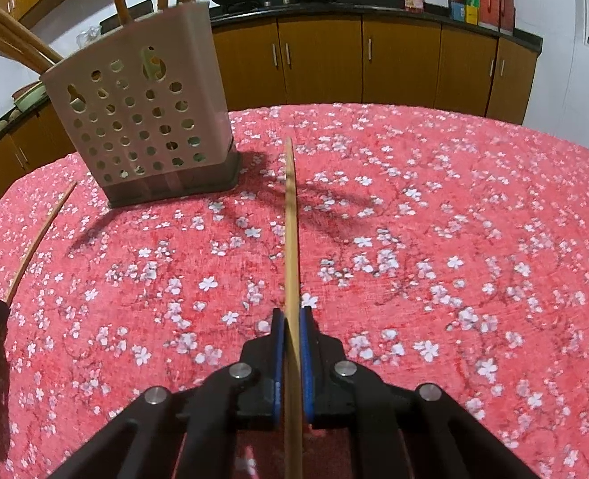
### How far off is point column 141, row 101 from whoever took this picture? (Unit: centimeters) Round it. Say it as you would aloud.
Fifteen centimetres

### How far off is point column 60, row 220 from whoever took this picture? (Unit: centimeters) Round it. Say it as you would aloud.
Twenty-two centimetres

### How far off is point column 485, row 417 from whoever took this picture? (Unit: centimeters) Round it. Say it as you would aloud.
Nine centimetres

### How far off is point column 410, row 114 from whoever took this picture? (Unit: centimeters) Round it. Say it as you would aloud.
Twenty-nine centimetres

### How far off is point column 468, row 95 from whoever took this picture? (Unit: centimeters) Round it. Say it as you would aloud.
One hundred seventeen centimetres

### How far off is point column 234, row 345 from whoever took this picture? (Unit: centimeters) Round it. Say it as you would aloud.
Thirteen centimetres

